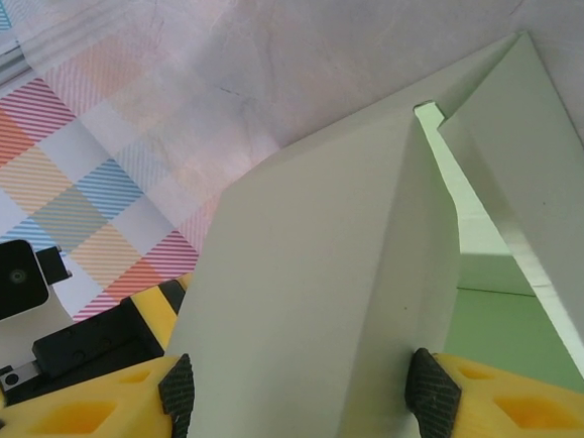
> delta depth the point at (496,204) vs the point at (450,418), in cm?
2.3 cm
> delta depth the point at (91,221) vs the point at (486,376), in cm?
63.2 cm
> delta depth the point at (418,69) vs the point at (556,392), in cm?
6.0 cm
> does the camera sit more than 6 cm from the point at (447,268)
Yep
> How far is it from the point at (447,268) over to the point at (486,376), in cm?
3.7 cm
